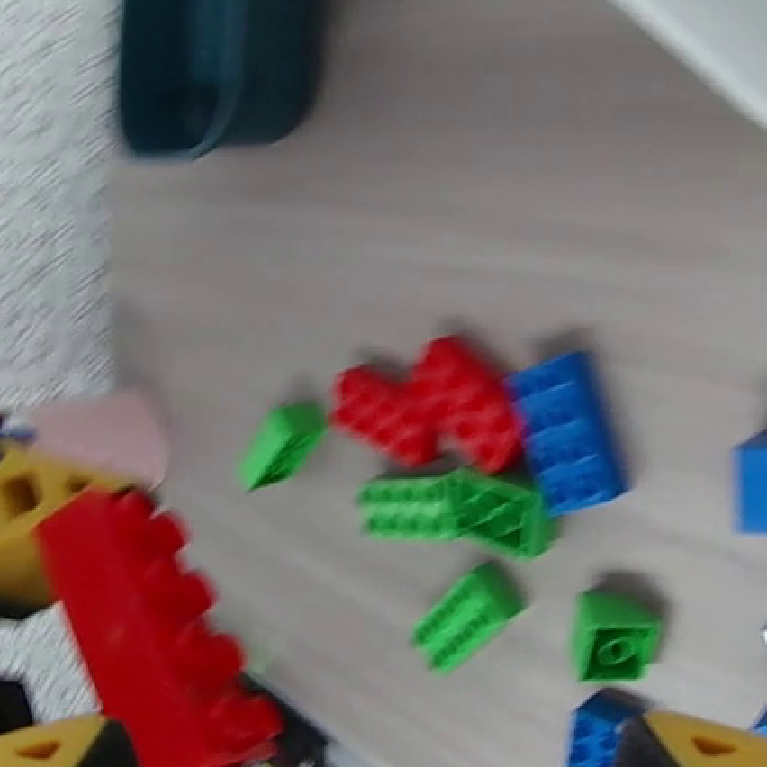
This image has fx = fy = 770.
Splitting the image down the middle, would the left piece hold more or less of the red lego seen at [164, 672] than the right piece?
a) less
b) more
b
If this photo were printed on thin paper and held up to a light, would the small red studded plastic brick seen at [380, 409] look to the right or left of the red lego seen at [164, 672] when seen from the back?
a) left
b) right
a
